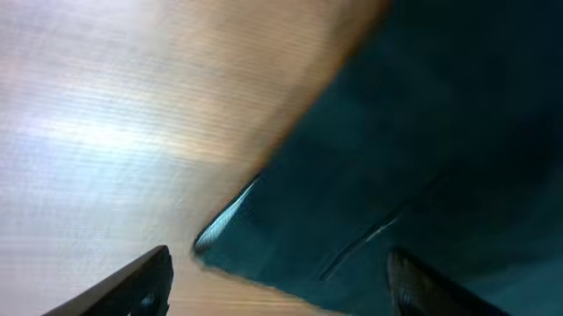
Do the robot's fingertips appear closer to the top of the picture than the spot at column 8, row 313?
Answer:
yes
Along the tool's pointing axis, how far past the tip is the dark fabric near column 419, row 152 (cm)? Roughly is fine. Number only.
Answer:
8
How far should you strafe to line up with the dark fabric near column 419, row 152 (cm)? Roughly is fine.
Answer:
right: 8
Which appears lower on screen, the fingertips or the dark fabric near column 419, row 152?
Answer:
the fingertips
